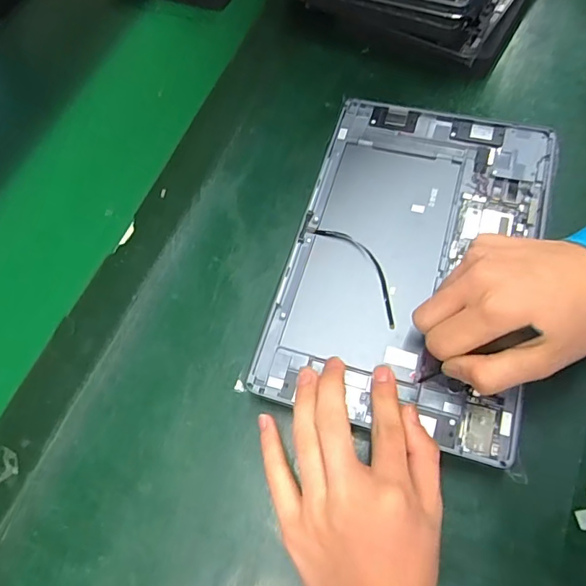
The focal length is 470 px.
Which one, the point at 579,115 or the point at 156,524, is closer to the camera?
the point at 156,524

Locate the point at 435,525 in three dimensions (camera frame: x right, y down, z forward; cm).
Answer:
(7.4, 12.1, 24.6)

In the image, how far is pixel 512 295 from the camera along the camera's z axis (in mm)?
247

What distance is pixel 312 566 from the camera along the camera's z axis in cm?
24.6

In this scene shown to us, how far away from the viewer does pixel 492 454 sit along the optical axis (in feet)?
0.910

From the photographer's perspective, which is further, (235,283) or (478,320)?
(235,283)

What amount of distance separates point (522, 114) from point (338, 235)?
20.7cm

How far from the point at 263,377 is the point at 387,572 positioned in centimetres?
13.1

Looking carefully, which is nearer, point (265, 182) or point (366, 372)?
point (366, 372)

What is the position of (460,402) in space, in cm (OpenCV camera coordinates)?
(10.3, 6.8, 29.2)

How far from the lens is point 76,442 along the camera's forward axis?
32.5cm

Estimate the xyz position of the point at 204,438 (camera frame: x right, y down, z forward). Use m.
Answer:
(-0.060, 0.099, 0.320)

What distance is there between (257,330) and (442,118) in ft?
0.736

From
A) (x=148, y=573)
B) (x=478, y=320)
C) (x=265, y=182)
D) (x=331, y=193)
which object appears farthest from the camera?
(x=265, y=182)

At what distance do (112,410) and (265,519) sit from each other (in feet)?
0.425

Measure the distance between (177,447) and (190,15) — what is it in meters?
0.445

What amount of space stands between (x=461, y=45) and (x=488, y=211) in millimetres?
170

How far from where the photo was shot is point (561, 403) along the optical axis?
12.07 inches

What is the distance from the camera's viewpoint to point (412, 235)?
1.131ft

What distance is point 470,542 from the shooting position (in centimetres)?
28.0

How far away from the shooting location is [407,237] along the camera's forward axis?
34.5 cm

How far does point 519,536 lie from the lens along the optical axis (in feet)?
0.912

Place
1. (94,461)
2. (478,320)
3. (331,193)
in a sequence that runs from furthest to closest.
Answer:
(331,193) > (94,461) > (478,320)
